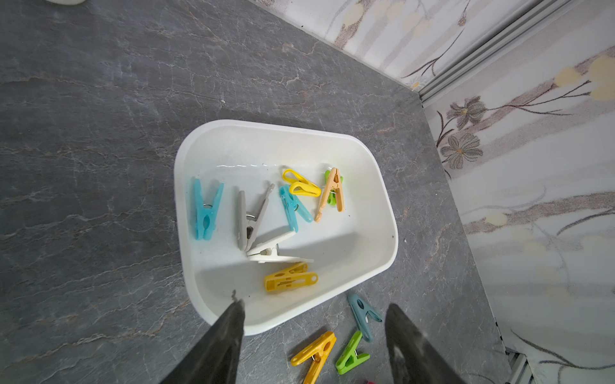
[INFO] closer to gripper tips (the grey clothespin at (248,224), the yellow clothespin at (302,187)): The grey clothespin.
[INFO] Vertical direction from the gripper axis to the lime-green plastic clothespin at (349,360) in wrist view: Down.
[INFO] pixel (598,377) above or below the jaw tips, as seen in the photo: Below.
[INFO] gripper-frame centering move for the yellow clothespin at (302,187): Left by 12 mm, then down by 27 mm.
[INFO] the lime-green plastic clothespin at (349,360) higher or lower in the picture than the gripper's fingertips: Lower.
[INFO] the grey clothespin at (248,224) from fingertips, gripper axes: Left by 66 mm, then down by 42 mm, then forward by 121 mm.
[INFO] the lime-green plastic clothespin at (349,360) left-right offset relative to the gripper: Right by 43 mm.
